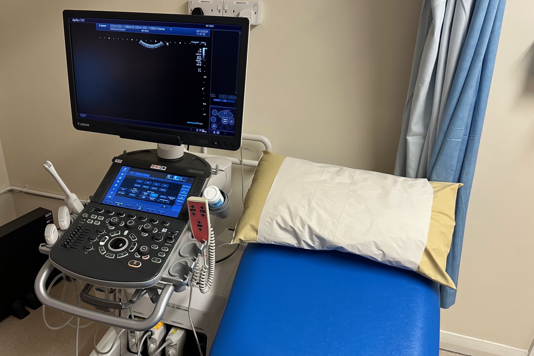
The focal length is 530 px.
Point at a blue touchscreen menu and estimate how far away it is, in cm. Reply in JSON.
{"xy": [148, 191], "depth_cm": 162.9}
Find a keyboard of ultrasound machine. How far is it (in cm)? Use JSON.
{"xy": [123, 236], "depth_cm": 151.2}
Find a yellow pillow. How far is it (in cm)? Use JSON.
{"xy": [436, 225], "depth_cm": 153.7}
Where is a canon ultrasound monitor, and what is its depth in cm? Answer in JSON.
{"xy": [157, 76], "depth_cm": 159.6}
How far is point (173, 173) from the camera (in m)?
1.647
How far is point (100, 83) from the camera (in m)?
1.647
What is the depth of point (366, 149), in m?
1.988
